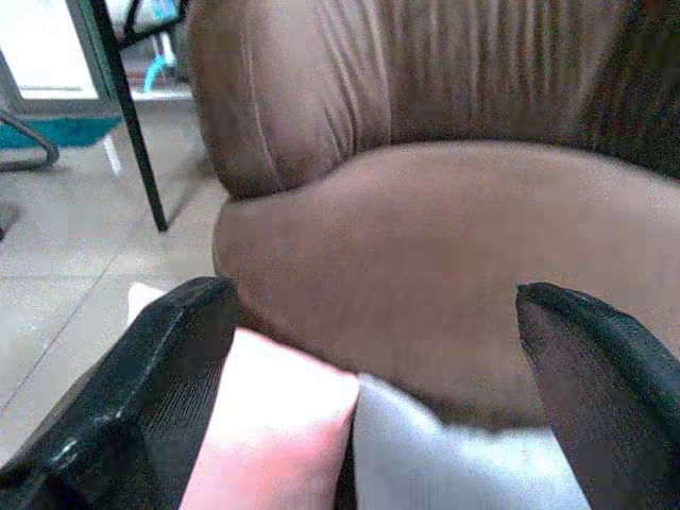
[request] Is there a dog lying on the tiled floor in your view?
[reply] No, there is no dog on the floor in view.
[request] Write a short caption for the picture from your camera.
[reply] A robot gripper faces a brown padded seat with pink and pale grey cushions in front of it.
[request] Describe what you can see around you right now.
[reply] A plump brown upholstered sofa or chair fills much of the view, with a pink and a pale grey cushion-like item in front of it. Dark gripper fingers reach in from the lower left and right. On the left, a pale tiled floor leads back to a dark furniture leg, a teal mat and a bright doorway or window.
[request] Measured from the camera, is the spot at pixel (213, 363) farther than the spot at pixel (324, 326)? Answer yes or no.
[reply] No
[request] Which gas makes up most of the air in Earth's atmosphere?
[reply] Nitrogen
[request] How much is the distance from the spot at pixel (525, 249) to the pillow at (319, 435)?
[reply] 0.267 m
